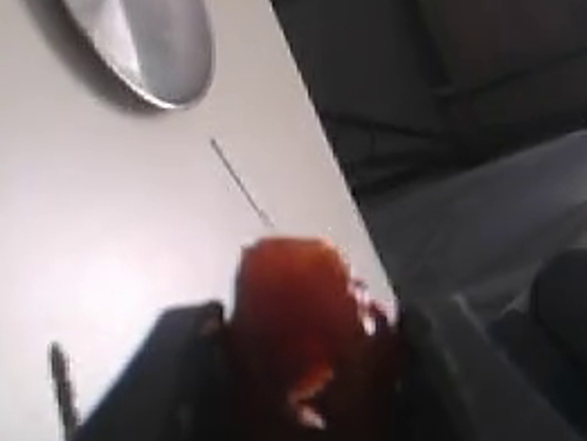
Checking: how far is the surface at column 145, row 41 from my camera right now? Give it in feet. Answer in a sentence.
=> Along the camera's viewing axis, the surface at column 145, row 41 is 2.5ft out.
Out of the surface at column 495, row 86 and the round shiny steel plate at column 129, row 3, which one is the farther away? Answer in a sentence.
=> In this photo, of the surface at column 495, row 86 and the round shiny steel plate at column 129, row 3, the more distant one is the surface at column 495, row 86.
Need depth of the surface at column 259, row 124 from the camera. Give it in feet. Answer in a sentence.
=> The surface at column 259, row 124 has a depth from the camera of 2.9ft.
